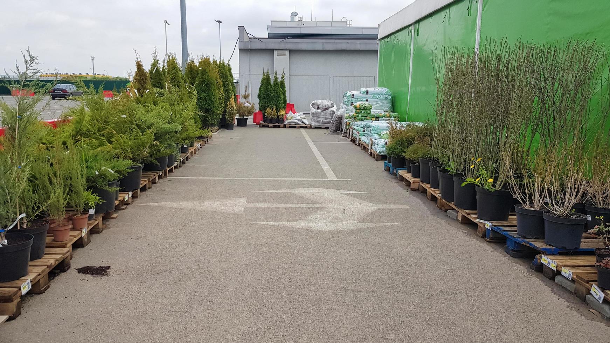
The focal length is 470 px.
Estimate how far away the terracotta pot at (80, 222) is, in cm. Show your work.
Edge pixels: (71, 220), (88, 220)
Physical size ≈ 19.1 cm
Size in the image = 88 − 71 = 17 px
Depth = focal length × physical size / size in the image = 470 × 19.1 / 17 = 528.1 cm
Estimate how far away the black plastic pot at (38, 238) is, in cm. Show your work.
Edge pixels: (33, 220), (33, 260)
Physical size ≈ 36.7 cm
Size in the image = 260 − 220 = 40 px
Depth = focal length × physical size / size in the image = 470 × 36.7 / 40 = 431.2 cm
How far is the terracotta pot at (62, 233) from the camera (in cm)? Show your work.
Edge pixels: (50, 227), (71, 227)
Physical size ≈ 22.1 cm
Size in the image = 71 − 50 = 21 px
Depth = focal length × physical size / size in the image = 470 × 22.1 / 21 = 494.6 cm
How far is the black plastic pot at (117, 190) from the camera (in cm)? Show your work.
Edge pixels: (117, 179), (117, 199)
Physical size ≈ 27.8 cm
Size in the image = 199 − 179 = 20 px
Depth = focal length × physical size / size in the image = 470 × 27.8 / 20 = 653.3 cm
